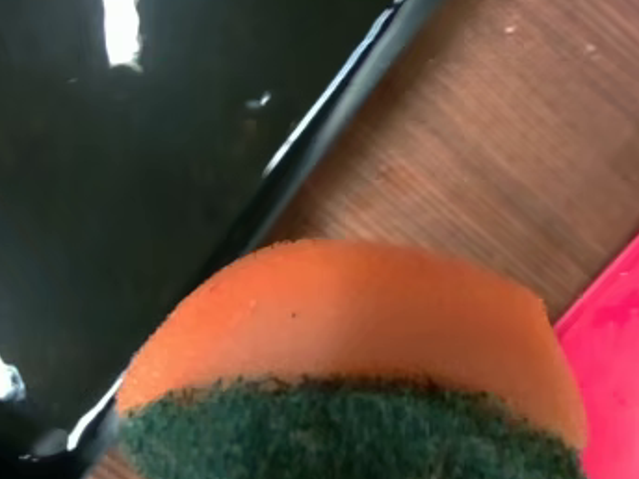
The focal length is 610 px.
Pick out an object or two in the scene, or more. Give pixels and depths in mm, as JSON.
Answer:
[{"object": "sponge", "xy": [355, 388], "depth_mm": 64}]

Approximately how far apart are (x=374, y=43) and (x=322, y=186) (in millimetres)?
50

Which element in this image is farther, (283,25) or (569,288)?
(569,288)

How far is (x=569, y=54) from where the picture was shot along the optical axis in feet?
0.689

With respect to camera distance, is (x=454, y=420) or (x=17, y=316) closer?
(x=454, y=420)

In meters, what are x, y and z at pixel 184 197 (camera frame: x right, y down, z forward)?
(-0.046, -0.014, 0.210)

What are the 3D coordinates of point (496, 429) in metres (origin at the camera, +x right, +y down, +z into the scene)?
(0.020, 0.022, 0.067)

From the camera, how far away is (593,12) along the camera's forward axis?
0.682ft

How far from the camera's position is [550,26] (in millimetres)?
208

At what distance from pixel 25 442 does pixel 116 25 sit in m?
0.151

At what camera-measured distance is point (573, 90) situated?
0.213 meters

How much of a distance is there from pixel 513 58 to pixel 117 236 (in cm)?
15.0

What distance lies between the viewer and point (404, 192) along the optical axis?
0.216 metres

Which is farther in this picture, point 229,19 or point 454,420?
point 229,19

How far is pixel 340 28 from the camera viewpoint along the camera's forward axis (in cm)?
20.1

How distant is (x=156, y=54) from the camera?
7.91 inches

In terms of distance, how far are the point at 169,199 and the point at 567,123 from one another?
142mm

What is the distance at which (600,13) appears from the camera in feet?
0.683
